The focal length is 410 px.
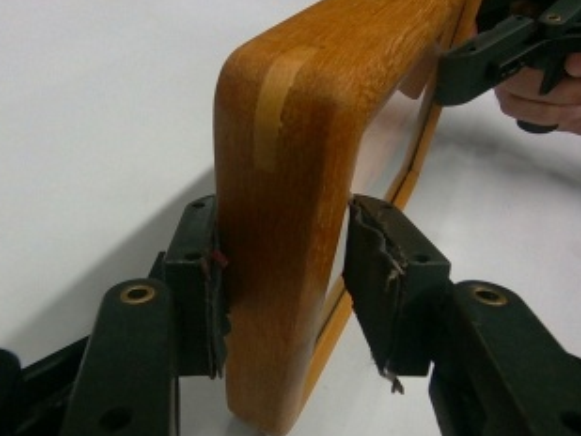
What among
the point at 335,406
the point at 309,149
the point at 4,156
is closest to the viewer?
the point at 309,149

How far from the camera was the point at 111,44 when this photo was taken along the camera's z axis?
0.262m

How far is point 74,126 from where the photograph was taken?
20.3 cm

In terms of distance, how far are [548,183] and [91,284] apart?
306 mm

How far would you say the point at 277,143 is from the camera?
0.070m

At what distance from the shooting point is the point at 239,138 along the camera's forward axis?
7.2 centimetres

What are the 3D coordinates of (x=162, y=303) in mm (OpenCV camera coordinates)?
(-21, 14, 66)

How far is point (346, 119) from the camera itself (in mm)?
66

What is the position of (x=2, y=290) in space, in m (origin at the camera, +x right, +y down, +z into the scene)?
(-0.106, 0.027, 0.140)

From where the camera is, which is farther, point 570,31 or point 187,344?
point 570,31

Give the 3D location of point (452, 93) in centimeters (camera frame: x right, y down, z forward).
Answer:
(6.8, -5.3, 17.9)

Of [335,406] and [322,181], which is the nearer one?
[322,181]

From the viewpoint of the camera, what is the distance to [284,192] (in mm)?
73

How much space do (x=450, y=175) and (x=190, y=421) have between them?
0.722ft

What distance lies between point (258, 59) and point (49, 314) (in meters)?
0.125

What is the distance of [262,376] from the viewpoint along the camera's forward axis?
0.325 ft

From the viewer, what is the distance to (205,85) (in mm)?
262

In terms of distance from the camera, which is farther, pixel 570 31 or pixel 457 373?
pixel 570 31

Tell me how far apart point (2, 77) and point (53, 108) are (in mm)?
37

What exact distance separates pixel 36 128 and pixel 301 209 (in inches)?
7.21

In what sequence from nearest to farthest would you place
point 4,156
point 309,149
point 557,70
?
point 309,149 → point 4,156 → point 557,70

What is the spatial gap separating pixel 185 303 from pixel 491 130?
1.073 feet

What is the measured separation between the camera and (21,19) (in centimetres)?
25.0
